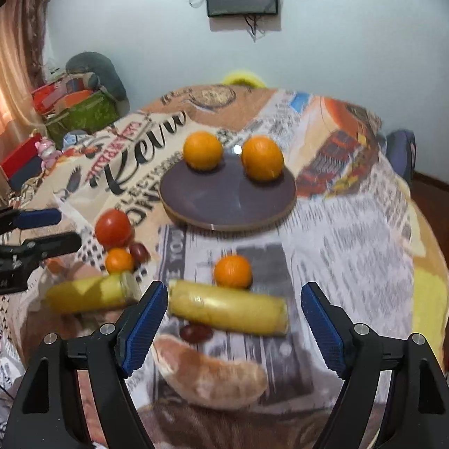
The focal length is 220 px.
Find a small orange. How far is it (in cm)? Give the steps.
Location: (232, 270)
Endpoints: (213, 271), (251, 271)
Apparent size = 251 - 213 = 38 px
True size ~ 3.6 cm
Distance = focal length * true size / apparent size = 220 * 3.6 / 38 = 20.8 cm
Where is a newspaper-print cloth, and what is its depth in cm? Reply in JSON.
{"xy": [350, 235], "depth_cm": 24.6}
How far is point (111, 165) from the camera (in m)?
0.336
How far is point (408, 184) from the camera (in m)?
1.003
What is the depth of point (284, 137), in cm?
40.1
